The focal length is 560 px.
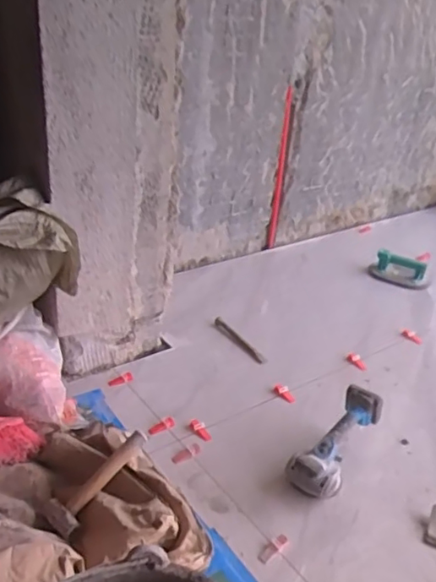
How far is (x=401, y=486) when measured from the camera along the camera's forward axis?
1.258 metres

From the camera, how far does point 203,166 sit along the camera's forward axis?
1945 mm

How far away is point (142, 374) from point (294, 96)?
119.0 centimetres

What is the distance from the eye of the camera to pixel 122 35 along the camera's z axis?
46.64 inches

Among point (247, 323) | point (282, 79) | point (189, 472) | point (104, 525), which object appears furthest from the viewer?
point (282, 79)

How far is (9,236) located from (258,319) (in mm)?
924

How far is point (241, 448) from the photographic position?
1.326 meters

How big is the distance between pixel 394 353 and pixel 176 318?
2.268 feet

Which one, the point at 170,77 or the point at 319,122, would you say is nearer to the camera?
the point at 170,77

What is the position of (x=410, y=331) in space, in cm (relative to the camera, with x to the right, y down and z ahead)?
(61.9, 13.7, 183.4)

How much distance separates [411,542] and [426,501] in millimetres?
129

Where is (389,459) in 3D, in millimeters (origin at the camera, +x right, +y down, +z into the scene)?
(410, 406, 1333)

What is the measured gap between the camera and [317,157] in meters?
2.283

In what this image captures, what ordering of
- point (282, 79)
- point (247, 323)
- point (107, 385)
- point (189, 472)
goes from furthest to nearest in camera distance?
point (282, 79) > point (247, 323) > point (107, 385) > point (189, 472)

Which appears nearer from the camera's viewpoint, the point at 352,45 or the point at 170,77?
the point at 170,77

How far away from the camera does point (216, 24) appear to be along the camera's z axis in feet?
5.823

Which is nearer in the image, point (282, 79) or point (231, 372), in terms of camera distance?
point (231, 372)

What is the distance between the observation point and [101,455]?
1140 millimetres

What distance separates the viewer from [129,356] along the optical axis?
1.580 metres

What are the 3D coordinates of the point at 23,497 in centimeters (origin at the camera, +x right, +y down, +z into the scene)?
(-39.9, 42.5, 110.1)

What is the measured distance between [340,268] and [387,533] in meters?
1.254

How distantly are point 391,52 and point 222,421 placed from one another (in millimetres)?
1685

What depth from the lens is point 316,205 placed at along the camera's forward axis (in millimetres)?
2401
